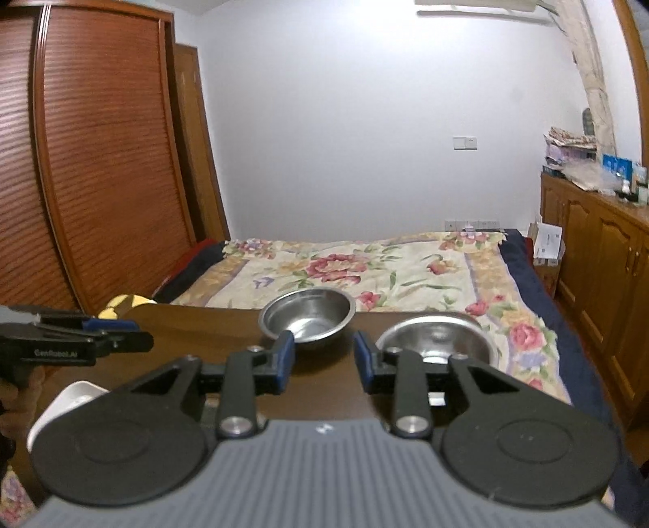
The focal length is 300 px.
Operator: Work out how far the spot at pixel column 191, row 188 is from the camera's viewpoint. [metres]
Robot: 1.40 meters.
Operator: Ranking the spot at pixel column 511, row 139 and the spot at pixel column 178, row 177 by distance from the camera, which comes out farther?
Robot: The spot at pixel column 511, row 139.
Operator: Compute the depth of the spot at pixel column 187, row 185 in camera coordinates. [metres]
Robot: 1.38 meters.
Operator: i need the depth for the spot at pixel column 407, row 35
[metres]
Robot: 1.60 meters.
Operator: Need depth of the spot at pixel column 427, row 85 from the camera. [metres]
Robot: 1.73 meters.
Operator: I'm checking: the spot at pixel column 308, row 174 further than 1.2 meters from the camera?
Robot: Yes.
